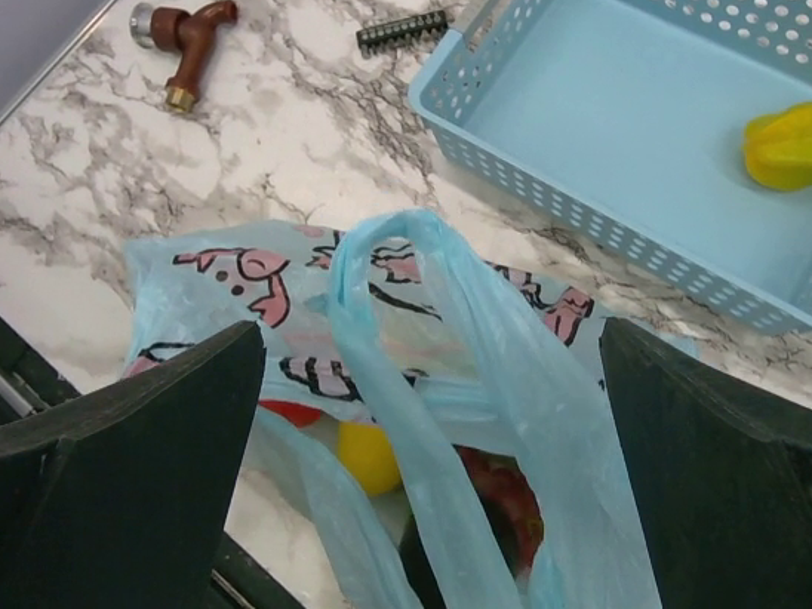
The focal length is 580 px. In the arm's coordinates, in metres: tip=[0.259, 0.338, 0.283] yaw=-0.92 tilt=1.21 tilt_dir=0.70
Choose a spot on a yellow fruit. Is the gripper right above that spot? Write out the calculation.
Yellow fruit: pixel (797, 148)
Spot straight below the gripper: (494, 410)
Offset right in the image: about 0.207 m
Offset up in the image: about 0.156 m
Image right, in the arm's axes = (cos(yaw), sin(yaw)) = (cos(-0.92), sin(-0.92)) = (0.606, -0.796)
Image up, in the arm's axes = (-sin(yaw), cos(yaw)) = (0.796, 0.606)
Move = offset right * image right + offset up * image up = 0.207 * (0.606, -0.796) + 0.156 * (0.796, 0.606) = (0.250, -0.070) m
Goal = tip + move = (0.259, 0.338) + (0.250, -0.070) = (0.509, 0.268) m
Distance to move = sqrt(0.250^2 + (-0.070)^2) = 0.260 m
Lined up (within 0.02 m)? 0.260 >= 0.02, so no
